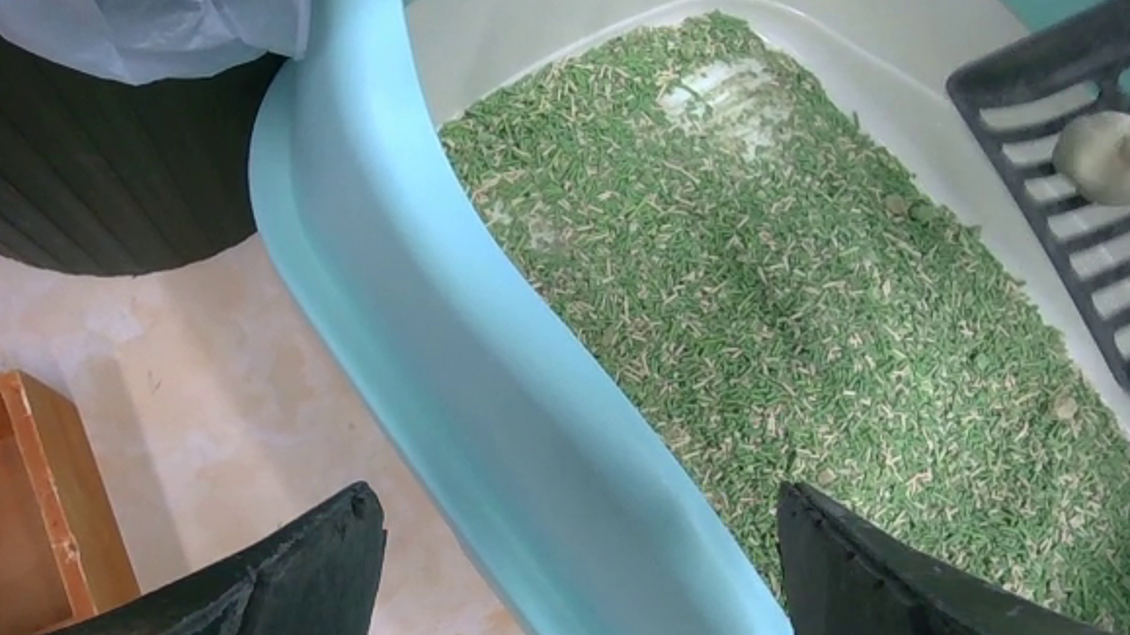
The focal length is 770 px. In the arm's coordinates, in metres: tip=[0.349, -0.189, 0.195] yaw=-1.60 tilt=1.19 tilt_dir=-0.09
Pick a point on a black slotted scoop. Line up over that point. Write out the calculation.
Black slotted scoop: at (1119, 57)
Where the gripper would land: (542, 549)
Error right in the image ≈ 0.148 m
Error up in the image ≈ 0.127 m
Image right, in the arm's axes = (cos(yaw), sin(yaw)) = (cos(-1.60), sin(-1.60)) = (-0.029, -1.000)
Image up, in the arm's axes = (-sin(yaw), cos(yaw)) = (1.000, -0.029)
Move = error right × image right + error up × image up = 0.148 × (-0.029, -1.000) + 0.127 × (1.000, -0.029) = (0.123, -0.152) m
New position = tip + move = (0.349, -0.189) + (0.123, -0.152) = (0.472, -0.341) m
Length of the move = √(0.123² + (-0.152)²) = 0.196 m
Lined up to begin with (within 0.02 m)? 0.196 ≥ 0.02, so no
